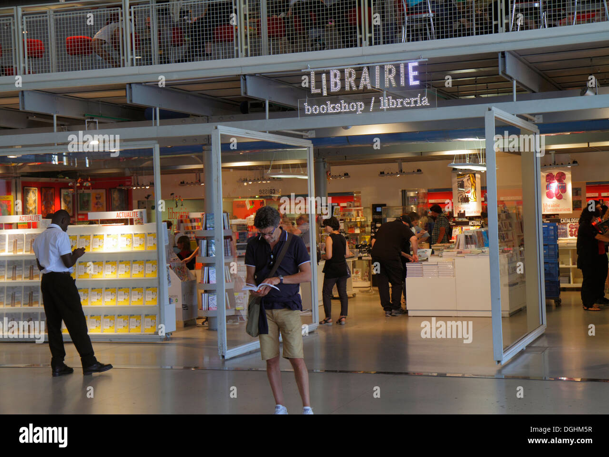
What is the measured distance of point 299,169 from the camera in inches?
364

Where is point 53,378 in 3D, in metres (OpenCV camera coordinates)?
(-2.61, 1.56, 7.02)

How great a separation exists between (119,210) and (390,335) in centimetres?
405

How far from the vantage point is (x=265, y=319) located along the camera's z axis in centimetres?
485

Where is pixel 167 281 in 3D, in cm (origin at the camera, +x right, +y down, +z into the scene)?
(-184, 72, 910)

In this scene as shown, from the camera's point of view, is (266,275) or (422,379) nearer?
(266,275)

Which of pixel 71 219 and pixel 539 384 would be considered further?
pixel 71 219

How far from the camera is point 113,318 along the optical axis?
9247mm

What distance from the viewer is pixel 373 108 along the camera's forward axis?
8.56m

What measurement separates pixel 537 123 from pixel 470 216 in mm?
7674

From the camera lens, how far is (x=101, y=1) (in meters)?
9.64

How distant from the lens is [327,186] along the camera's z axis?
19358 mm

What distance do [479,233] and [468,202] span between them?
13.3 ft

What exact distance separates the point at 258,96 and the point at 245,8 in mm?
1272

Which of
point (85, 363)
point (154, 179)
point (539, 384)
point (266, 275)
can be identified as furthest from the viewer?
point (154, 179)

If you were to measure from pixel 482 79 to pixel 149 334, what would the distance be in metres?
6.22

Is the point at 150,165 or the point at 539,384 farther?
the point at 150,165

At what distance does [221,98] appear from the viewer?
1119 centimetres

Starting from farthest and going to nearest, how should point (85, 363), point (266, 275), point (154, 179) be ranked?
point (154, 179) > point (85, 363) > point (266, 275)

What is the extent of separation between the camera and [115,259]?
9.25 meters

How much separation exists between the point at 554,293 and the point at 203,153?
6.15 meters

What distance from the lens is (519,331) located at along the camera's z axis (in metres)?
7.58

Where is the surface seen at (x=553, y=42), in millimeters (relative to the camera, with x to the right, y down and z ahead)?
(2917, -2175, 7909)
